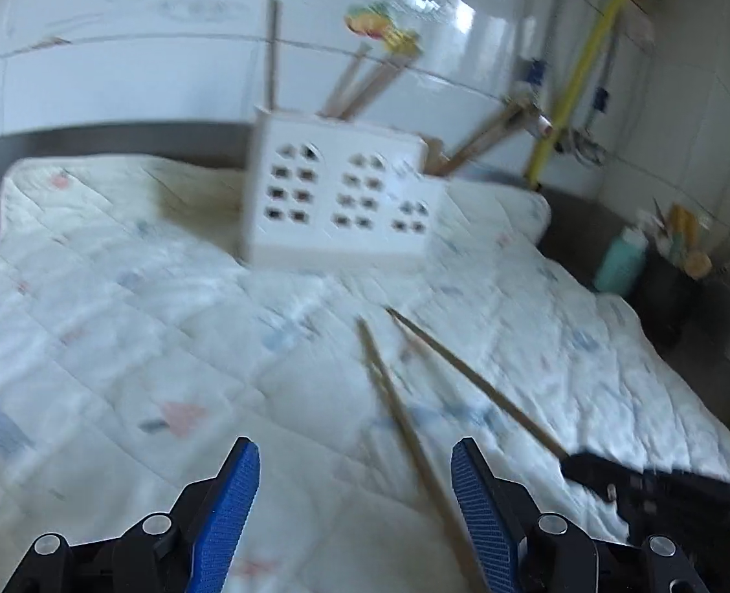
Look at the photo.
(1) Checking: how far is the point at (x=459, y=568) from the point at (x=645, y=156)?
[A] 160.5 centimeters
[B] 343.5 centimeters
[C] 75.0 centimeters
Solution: C
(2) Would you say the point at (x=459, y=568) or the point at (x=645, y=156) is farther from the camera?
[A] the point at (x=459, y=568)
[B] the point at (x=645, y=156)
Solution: B
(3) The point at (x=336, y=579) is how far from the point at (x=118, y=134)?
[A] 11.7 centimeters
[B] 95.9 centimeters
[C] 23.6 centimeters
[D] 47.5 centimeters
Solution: D
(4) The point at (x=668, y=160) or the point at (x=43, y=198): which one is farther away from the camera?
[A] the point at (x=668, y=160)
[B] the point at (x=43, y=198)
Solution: A
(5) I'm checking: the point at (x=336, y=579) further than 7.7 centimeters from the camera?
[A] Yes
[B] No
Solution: A
